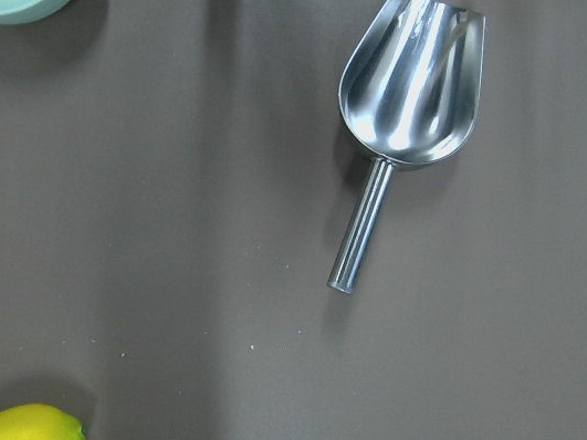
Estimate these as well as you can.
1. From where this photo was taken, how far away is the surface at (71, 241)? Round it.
0.38m
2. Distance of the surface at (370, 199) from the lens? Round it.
0.34m
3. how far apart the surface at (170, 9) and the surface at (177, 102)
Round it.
0.07m
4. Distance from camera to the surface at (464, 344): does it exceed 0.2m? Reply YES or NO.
YES
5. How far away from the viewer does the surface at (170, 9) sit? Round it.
0.40m
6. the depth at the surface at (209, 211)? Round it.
0.39m
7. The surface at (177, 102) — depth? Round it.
0.39m
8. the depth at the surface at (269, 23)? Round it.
0.40m
